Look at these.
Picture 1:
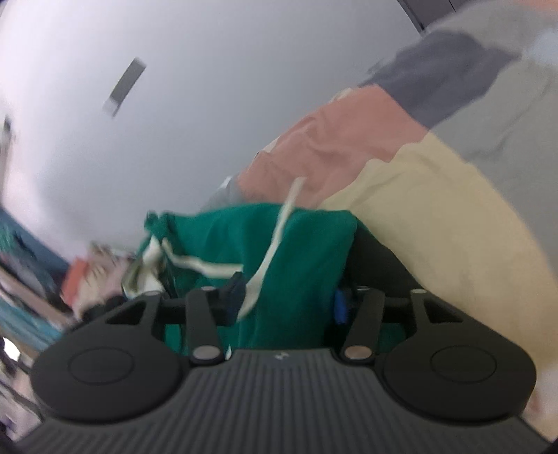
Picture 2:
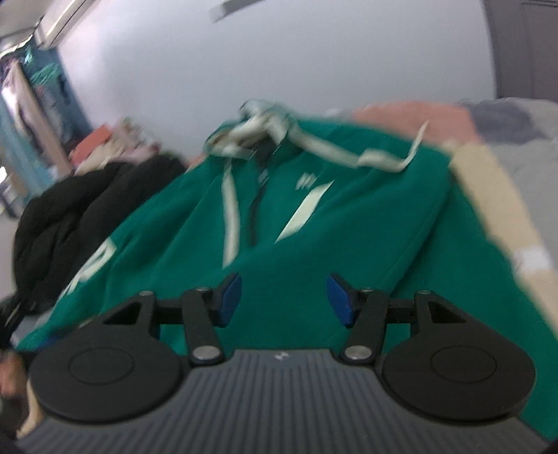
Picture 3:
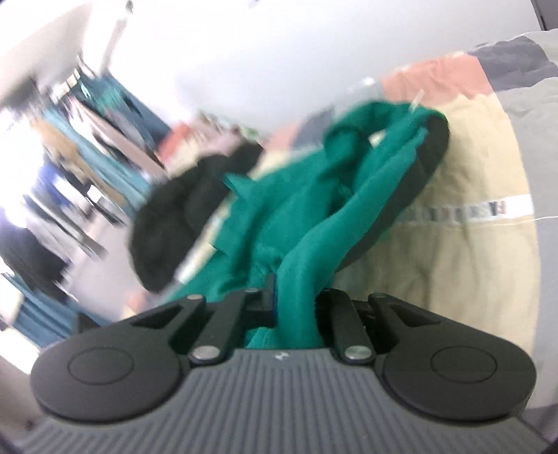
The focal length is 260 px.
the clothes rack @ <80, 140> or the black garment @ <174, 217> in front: black garment
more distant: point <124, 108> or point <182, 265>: point <124, 108>
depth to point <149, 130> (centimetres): 190
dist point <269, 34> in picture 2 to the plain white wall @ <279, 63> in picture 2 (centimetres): 18
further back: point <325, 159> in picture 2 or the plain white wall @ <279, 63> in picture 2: plain white wall @ <279, 63> in picture 2
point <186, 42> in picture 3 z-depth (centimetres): 138
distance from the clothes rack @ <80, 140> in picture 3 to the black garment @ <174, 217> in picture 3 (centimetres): 116
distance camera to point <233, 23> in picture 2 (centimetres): 112
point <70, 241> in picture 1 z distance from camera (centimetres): 147
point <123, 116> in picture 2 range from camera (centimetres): 155
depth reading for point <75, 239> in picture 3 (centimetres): 137
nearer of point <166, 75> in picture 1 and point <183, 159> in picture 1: point <166, 75> in picture 1
